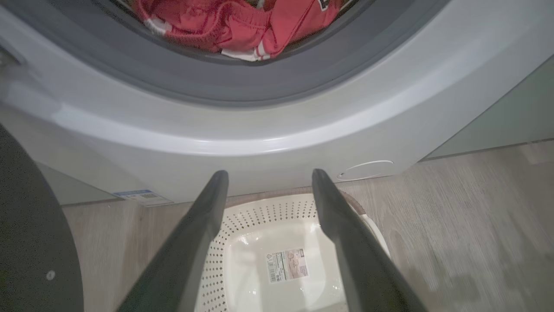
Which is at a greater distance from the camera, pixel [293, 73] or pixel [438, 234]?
Pixel [438, 234].
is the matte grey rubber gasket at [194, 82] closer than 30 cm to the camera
Yes.
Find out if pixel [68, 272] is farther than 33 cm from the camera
No.
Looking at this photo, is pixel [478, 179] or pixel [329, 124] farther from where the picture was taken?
Pixel [478, 179].
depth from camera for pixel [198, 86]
~22.0 cm.
